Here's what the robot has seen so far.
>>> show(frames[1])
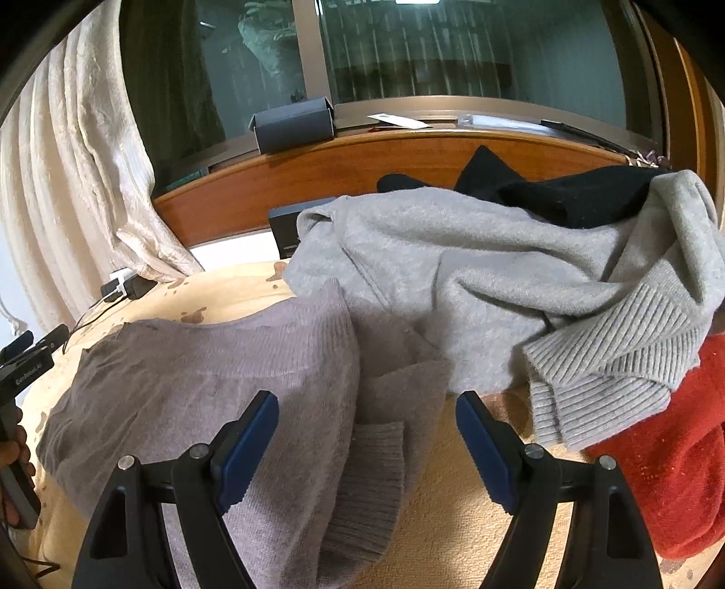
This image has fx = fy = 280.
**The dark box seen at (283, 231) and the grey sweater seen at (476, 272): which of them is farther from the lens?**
the dark box

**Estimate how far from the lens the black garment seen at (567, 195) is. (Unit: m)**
0.134 meters

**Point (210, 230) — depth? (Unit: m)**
0.409 meters

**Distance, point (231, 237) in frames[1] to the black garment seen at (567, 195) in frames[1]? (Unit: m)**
0.461 meters

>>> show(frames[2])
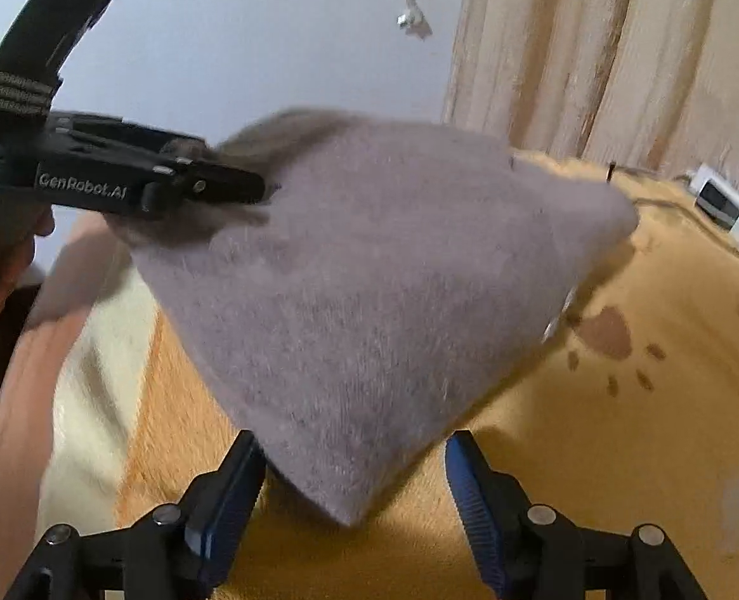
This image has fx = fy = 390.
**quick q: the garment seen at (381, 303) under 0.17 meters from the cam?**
yes

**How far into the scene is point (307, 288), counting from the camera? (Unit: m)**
0.138 meters

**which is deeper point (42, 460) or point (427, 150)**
point (427, 150)

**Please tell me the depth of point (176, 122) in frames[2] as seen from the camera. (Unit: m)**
0.788 meters

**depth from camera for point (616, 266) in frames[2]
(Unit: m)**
0.223 meters

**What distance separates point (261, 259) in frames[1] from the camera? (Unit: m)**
0.438 meters

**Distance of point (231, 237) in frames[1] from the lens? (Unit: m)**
0.418 meters

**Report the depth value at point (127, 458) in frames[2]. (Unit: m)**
0.113 meters

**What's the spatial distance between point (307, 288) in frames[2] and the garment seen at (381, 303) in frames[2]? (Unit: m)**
0.027 meters

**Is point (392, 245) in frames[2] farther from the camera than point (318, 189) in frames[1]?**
no

